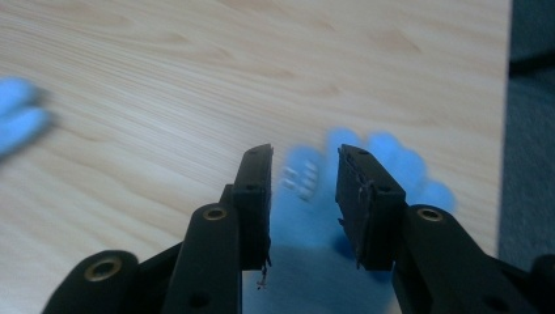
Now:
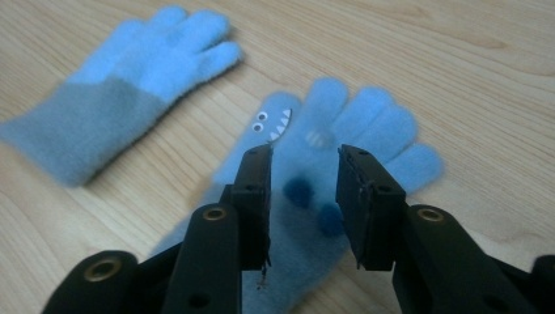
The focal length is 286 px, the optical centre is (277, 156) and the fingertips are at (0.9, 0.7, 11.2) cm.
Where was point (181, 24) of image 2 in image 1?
out of view
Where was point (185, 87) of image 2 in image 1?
out of view
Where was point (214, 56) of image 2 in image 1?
[13, 126]
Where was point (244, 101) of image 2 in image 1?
[54, 163]
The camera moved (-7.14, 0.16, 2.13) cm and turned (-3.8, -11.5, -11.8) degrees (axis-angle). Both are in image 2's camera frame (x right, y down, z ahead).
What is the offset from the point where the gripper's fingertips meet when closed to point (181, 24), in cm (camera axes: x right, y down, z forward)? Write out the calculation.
Same point in image 1: out of view, so can't triangulate
Depth ≈ 17.3 cm
Right of the camera = (x - centre x) · depth / focal length = (181 - 277) · 17.3 / 286 = -5.8 cm
Down from the camera = (y - centre y) · depth / focal length = (24 - 156) · 17.3 / 286 = -8.0 cm
From the fingertips = (right, down, depth) - fingertips = (-5.8, -8.0, 17.3) - (0.9, 0.7, 11.2) = (-6.7, -8.7, 6.1) cm
Between the fingers? no
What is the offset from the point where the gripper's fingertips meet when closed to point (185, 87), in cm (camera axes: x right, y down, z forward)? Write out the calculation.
Same point in image 1: out of view, so can't triangulate
Depth ≈ 15.7 cm
Right of the camera = (x - centre x) · depth / focal length = (185 - 277) · 15.7 / 286 = -5.1 cm
Down from the camera = (y - centre y) · depth / focal length = (87 - 156) · 15.7 / 286 = -3.8 cm
From the fingertips = (right, down, depth) - fingertips = (-5.1, -3.8, 15.7) - (0.9, 0.7, 11.2) = (-6.0, -4.5, 4.5) cm
Between the fingers? no
